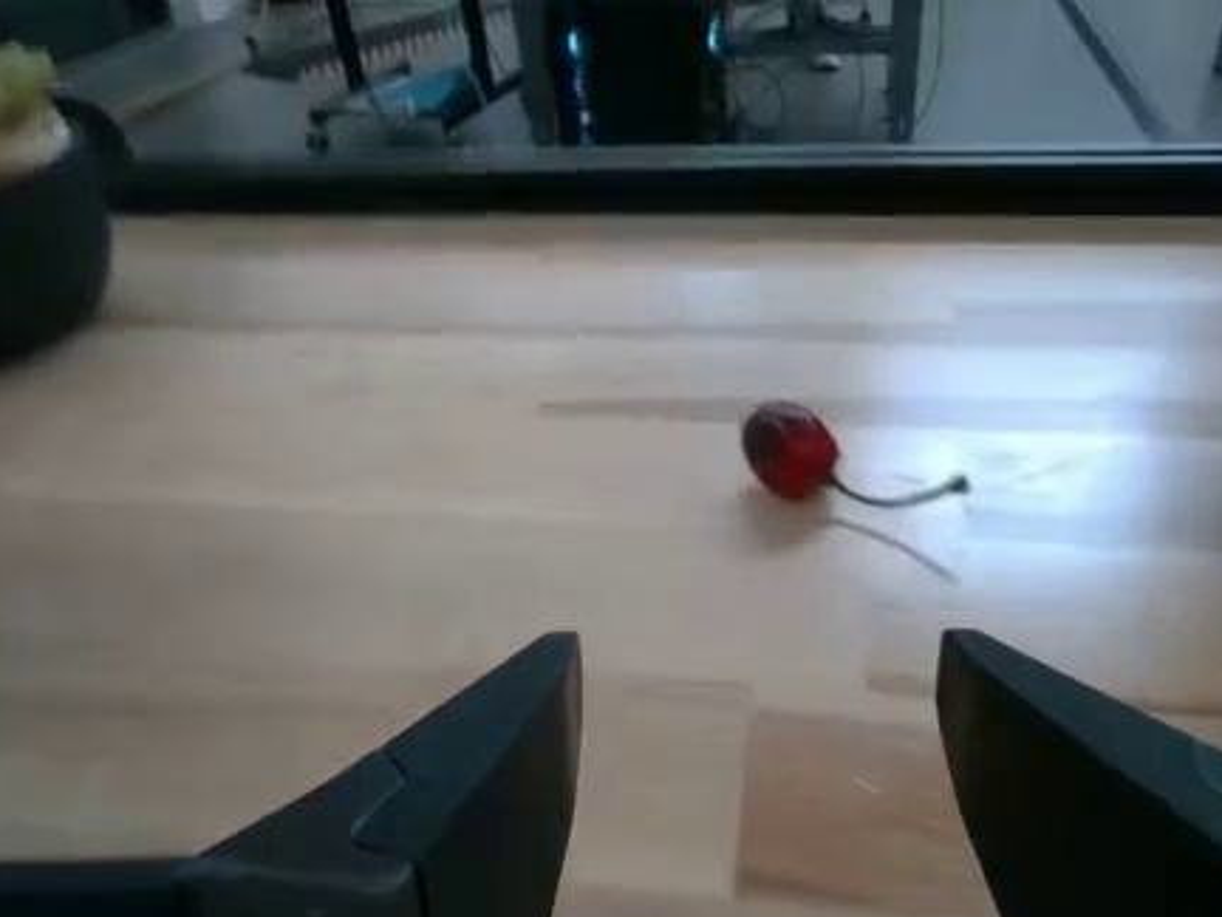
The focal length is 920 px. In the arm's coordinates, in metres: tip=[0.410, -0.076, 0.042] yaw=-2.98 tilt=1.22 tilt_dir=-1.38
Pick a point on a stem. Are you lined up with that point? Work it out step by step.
Stem: pixel (954, 485)
Going straight down, the gripper lands at: (784, 906)
Gap right in the picture ≈ 0.050 m
Gap up in the picture ≈ 0.106 m
Picture right, in the arm's axes = (cos(yaw), sin(yaw)) = (cos(-2.98), sin(-2.98)) = (-0.987, -0.161)
Picture up, in the arm's axes = (-sin(yaw), cos(yaw)) = (0.161, -0.987)
Move = gap right * picture right + gap up * picture up = 0.050 * (-0.987, -0.161) + 0.106 * (0.161, -0.987) = (-0.032, -0.113) m
New position = tip + move = (0.410, -0.076) + (-0.032, -0.113) = (0.378, -0.189) m
Length of the move = sqrt((-0.032)^2 + (-0.113)^2) = 0.117 m
Lined up (within 0.02 m)? 0.117 >= 0.02, so no
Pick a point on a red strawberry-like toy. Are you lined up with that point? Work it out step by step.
Red strawberry-like toy: pixel (790, 442)
Going straight down, the gripper lands at: (784, 906)
Gap right in the picture ≈ 0.010 m
Gap up in the picture ≈ 0.106 m
Picture right, in the arm's axes = (cos(yaw), sin(yaw)) = (cos(-2.98), sin(-2.98)) = (-0.987, -0.161)
Picture up, in the arm's axes = (-sin(yaw), cos(yaw)) = (0.161, -0.987)
Move = gap right * picture right + gap up * picture up = 0.010 * (-0.987, -0.161) + 0.106 * (0.161, -0.987) = (0.007, -0.106) m
New position = tip + move = (0.410, -0.076) + (0.007, -0.106) = (0.417, -0.182) m
Length of the move = sqrt(0.007^2 + (-0.106)^2) = 0.106 m
Lined up (within 0.02 m)? 0.106 >= 0.02, so no
